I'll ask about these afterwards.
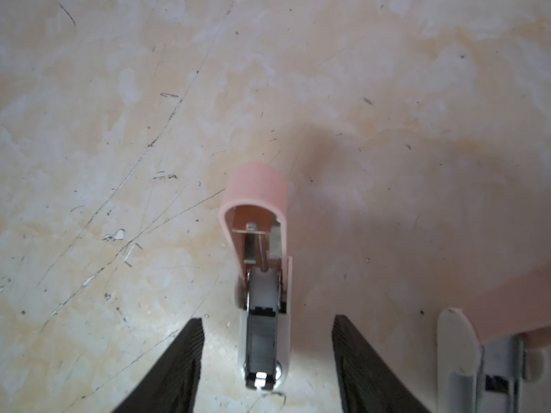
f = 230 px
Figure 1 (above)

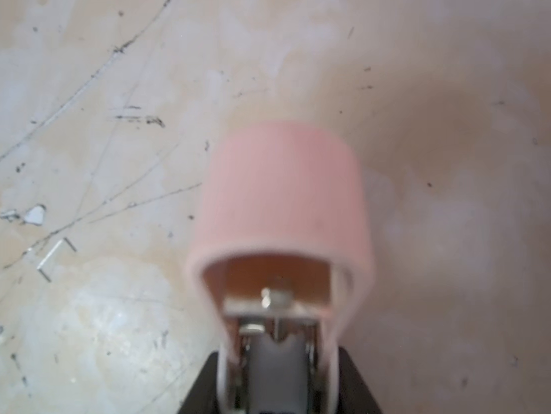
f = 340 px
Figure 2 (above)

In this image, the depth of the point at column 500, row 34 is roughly 9.8cm.
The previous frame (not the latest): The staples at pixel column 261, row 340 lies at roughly 11.5cm from the camera.
